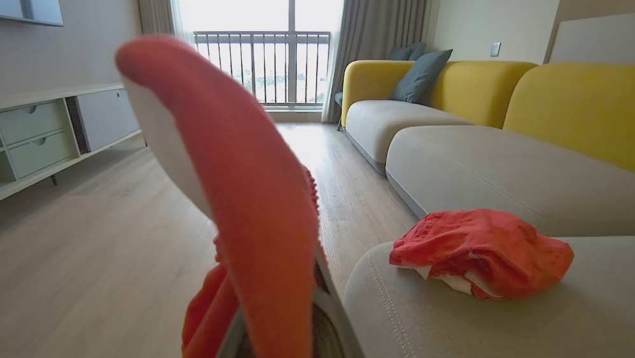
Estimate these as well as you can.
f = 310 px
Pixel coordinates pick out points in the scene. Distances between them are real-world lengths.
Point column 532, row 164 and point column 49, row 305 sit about 153 cm from each other.
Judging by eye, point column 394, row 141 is 168 cm from the camera.
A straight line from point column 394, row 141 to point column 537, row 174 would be 79 cm long.
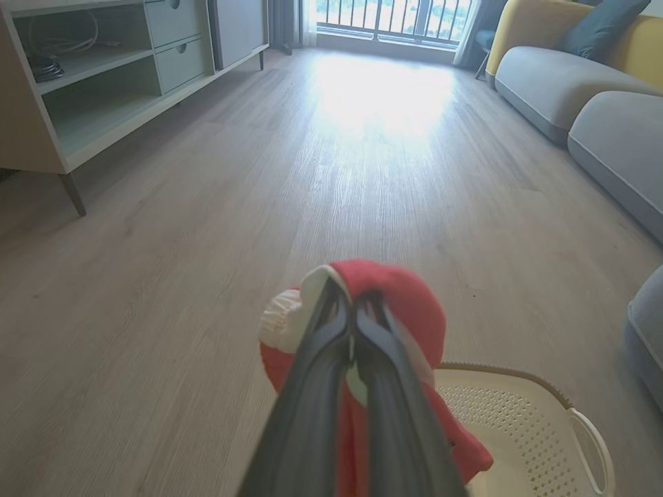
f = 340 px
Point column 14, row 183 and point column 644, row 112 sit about 223 cm from each other.
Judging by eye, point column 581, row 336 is 74 cm from the camera.
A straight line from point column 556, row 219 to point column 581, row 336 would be 54 cm long.
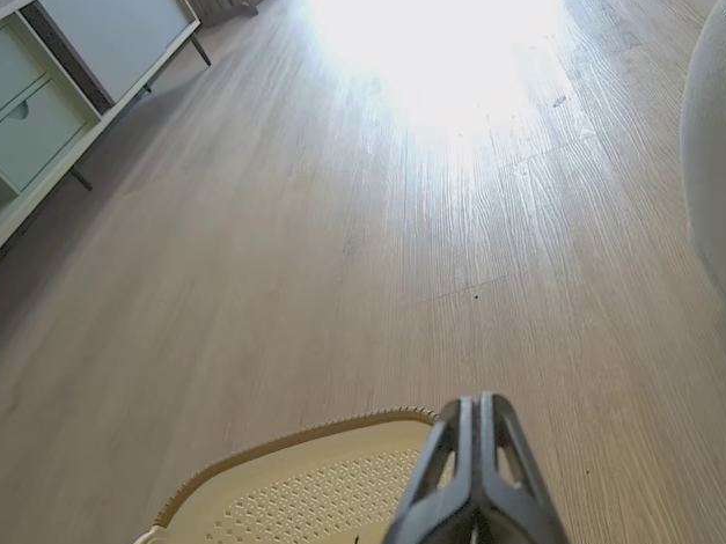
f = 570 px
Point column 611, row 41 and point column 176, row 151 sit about 137 cm from each other.
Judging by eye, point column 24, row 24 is 175 cm from the camera.
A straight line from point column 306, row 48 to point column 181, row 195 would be 93 cm long.
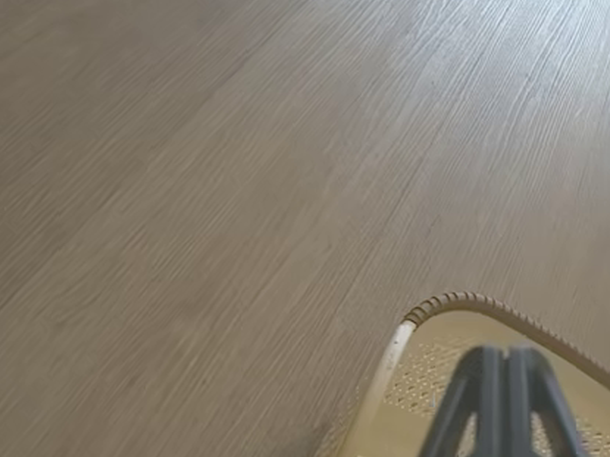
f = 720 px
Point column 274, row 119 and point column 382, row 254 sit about 16 cm from each other.
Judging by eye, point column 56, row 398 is 51 cm from the camera.
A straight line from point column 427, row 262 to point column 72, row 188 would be 30 cm long.
